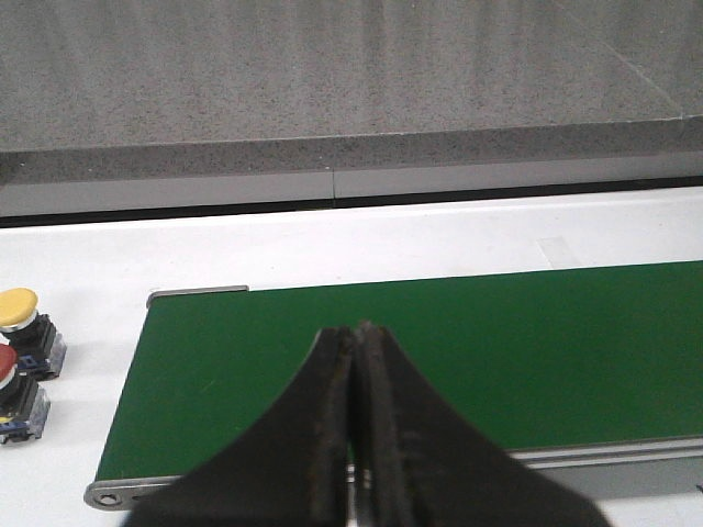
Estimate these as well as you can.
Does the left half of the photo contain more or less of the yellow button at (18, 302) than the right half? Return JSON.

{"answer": "more"}

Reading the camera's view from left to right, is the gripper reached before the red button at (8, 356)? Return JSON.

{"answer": "no"}

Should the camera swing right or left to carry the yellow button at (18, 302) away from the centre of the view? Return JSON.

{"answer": "right"}

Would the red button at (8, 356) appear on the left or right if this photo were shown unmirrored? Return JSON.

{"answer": "left"}

